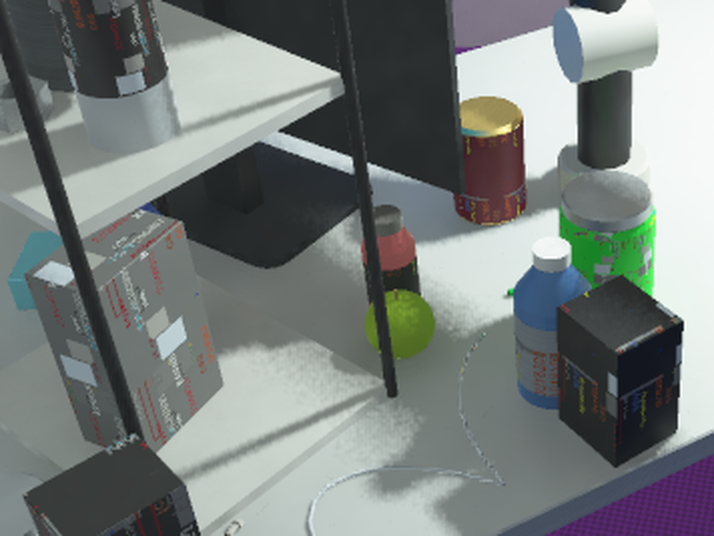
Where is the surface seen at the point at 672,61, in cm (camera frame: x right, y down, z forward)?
(38.1, -25.2, 148.6)

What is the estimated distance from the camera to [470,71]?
151.6 centimetres

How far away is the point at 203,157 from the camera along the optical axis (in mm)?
825

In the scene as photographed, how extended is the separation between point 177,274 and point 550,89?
0.63 m

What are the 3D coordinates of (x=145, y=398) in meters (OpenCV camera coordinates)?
(-0.164, 0.102, 1.002)

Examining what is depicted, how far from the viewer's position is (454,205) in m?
1.29

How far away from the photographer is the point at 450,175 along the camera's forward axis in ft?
3.64

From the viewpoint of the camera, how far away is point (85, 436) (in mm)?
1050

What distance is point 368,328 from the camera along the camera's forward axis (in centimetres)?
108.7

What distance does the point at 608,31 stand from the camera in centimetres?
115.5

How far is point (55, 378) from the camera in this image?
1124 mm

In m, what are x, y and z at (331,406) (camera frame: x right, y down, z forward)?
(-0.021, 0.116, 1.051)

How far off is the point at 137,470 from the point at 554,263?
34.8cm

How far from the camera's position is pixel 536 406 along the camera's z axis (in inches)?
40.73
